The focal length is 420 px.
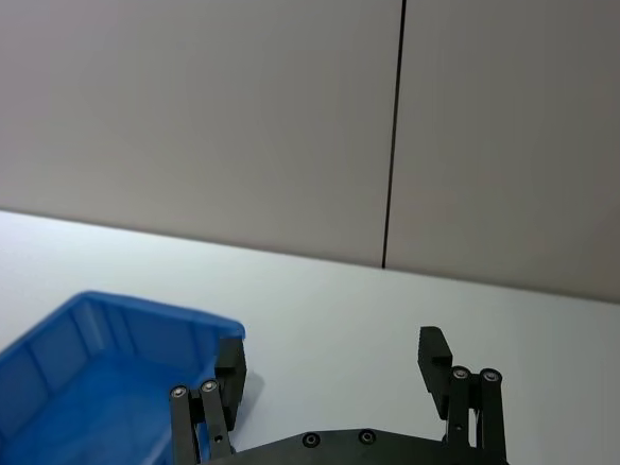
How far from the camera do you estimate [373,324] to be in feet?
1.509

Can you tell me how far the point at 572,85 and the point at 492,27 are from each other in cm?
9.5

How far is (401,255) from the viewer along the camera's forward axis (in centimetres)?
54.0

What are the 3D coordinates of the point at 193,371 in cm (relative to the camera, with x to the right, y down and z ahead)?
(-11.1, 13.3, 40.0)

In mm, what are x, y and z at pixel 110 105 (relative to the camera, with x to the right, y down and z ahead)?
(-272, -174, 577)

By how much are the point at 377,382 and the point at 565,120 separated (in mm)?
316

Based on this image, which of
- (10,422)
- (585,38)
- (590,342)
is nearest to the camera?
(10,422)

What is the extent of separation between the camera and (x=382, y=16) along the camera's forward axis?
0.421 meters

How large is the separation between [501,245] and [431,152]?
0.462ft

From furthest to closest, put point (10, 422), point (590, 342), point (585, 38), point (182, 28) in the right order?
1. point (182, 28)
2. point (590, 342)
3. point (585, 38)
4. point (10, 422)

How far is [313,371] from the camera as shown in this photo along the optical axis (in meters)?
0.406

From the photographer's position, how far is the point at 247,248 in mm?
609

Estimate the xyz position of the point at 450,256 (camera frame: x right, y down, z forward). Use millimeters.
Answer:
(176, 30, 517)

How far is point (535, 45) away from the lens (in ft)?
1.268

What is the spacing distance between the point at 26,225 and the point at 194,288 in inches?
13.28

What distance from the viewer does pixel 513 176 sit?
448mm

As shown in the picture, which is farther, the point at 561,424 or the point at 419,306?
the point at 419,306

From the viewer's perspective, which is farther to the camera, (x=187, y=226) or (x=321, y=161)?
(x=187, y=226)

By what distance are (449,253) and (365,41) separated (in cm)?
26.5

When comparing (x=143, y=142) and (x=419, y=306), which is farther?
(x=143, y=142)

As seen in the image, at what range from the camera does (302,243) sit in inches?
22.89

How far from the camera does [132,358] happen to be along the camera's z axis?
1.363 ft

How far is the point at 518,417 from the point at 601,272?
0.217 metres
